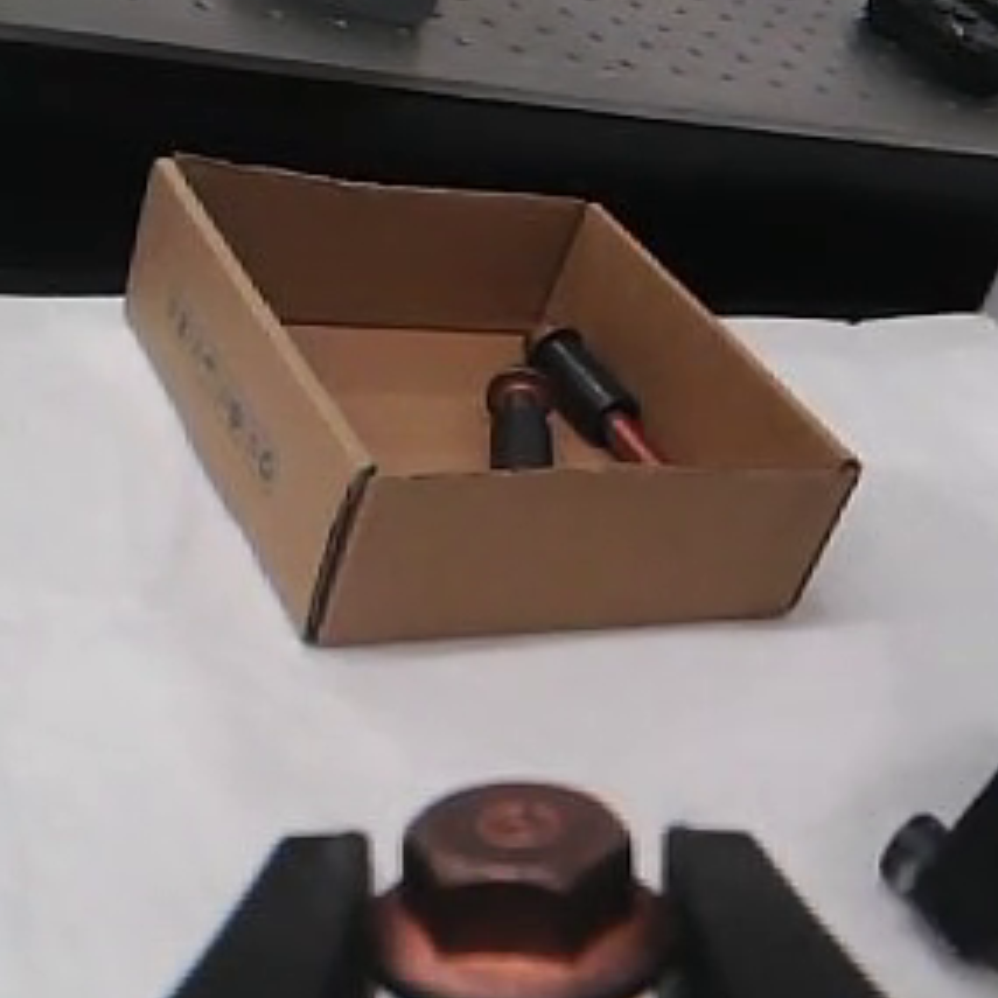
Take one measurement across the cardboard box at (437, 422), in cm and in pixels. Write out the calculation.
Physical span: about 18.4 cm
Edge pixels: (167, 392), (860, 469)
Apparent span = sqrt((860 - 167)^2 + (469 - 392)^2) = 697 px
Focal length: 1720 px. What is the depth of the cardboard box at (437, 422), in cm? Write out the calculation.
Depth = focal length * physical span / apparent span = 1720 * 18.4 / 697 = 45.4 cm
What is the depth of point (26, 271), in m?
0.547
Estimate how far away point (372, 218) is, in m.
0.519
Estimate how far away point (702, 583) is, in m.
0.449
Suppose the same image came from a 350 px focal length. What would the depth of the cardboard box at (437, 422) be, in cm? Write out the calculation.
Depth = focal length * physical span / apparent span = 350 * 18.4 / 697 = 9.2 cm
